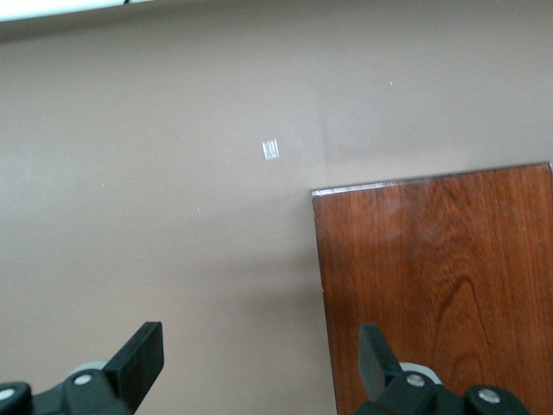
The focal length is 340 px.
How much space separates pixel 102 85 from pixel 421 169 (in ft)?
1.89

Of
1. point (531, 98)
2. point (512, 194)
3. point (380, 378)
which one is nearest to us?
point (380, 378)

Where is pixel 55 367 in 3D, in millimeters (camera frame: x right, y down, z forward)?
(-430, 300, 639)

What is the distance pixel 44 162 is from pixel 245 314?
0.46 m

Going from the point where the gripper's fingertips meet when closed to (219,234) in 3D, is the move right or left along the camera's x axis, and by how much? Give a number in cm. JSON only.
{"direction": "left", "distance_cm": 9.5}

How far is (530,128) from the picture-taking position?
542mm

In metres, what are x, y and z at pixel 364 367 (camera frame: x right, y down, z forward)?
(0.036, 0.066, 0.141)

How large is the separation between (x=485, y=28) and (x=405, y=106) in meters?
0.17

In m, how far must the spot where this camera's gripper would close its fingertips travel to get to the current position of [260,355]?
0.48

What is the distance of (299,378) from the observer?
0.60m

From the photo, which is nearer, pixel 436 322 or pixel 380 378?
pixel 380 378

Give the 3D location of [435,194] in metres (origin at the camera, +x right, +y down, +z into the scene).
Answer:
(0.170, -0.018, 0.361)

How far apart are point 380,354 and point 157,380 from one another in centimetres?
62.8

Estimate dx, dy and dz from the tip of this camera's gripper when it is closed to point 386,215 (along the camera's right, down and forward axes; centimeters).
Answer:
(12.8, -5.7, 20.2)

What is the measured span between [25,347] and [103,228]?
0.940 feet

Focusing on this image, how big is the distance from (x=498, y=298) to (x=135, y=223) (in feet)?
1.84

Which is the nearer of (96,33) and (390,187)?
(390,187)

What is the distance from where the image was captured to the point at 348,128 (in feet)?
1.85

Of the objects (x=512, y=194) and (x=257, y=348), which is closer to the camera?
(x=512, y=194)

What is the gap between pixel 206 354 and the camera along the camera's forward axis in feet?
2.01

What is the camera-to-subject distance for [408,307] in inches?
14.66

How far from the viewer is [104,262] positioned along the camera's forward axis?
0.62m

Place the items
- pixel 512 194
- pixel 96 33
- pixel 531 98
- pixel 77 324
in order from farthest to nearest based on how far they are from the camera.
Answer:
pixel 77 324 > pixel 96 33 > pixel 531 98 > pixel 512 194

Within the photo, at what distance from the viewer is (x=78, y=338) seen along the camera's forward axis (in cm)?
63.1

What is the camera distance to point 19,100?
1.986 feet

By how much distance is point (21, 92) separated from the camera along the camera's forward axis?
604 millimetres

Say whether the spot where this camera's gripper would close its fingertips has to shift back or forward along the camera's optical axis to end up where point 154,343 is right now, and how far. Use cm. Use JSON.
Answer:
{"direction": "back", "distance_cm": 2.1}
